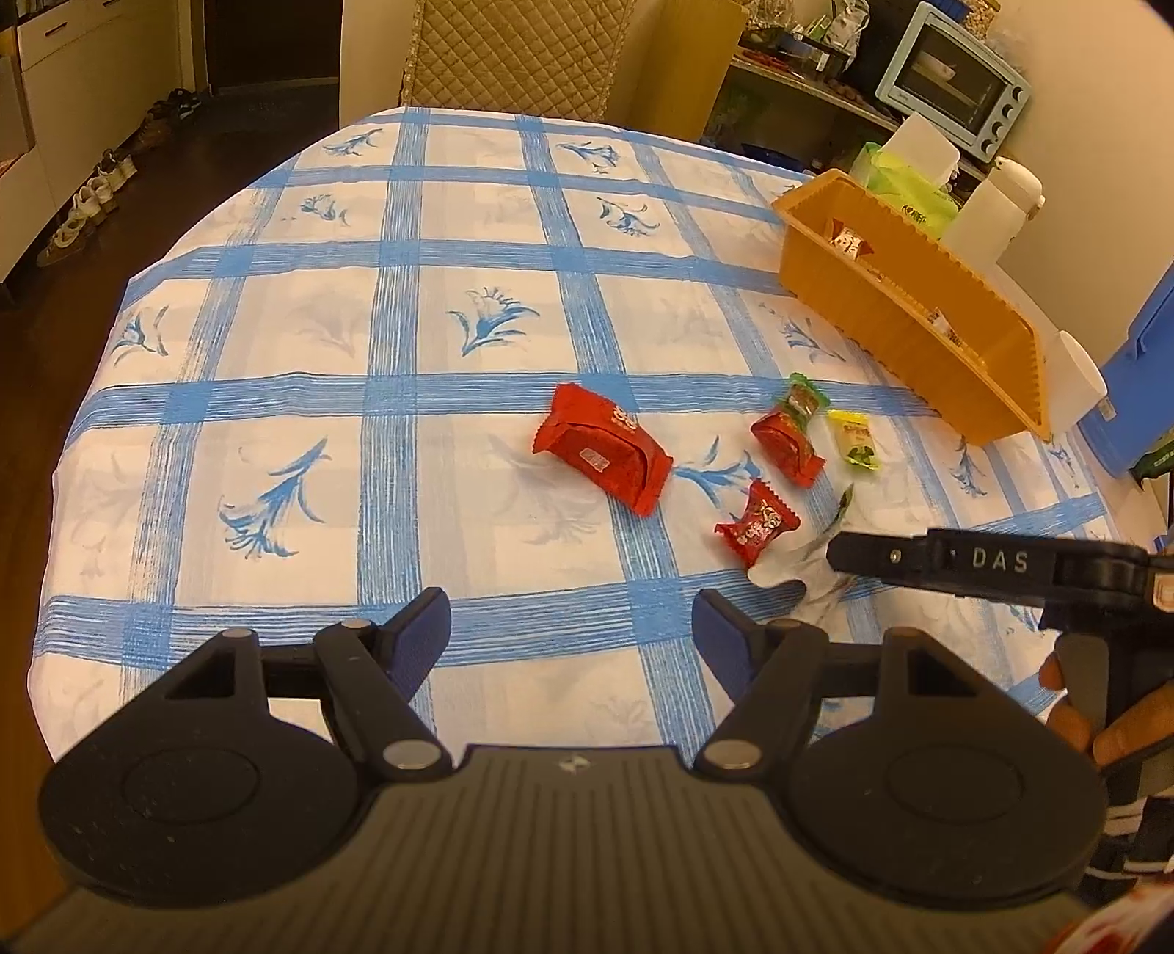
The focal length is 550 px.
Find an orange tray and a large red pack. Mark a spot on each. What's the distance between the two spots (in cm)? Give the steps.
Orange tray: pixel (910, 323), depth ≈ 32.4 cm
Large red pack: pixel (602, 448), depth ≈ 24.5 cm
Gap in the image plane ≈ 24.3 cm
Depth gap = 32.4 - 24.5 = 7.9 cm
Total distance = √(gap in the image plane² + depth gap²) = √(24.3² + 7.9²) = 25.6 cm
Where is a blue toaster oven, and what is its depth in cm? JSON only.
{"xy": [954, 80], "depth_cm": 81.9}
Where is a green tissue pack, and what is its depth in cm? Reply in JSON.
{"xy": [906, 183], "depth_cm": 49.6}
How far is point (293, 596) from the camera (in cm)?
19.8
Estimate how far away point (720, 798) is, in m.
0.052
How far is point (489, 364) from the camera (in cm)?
28.4
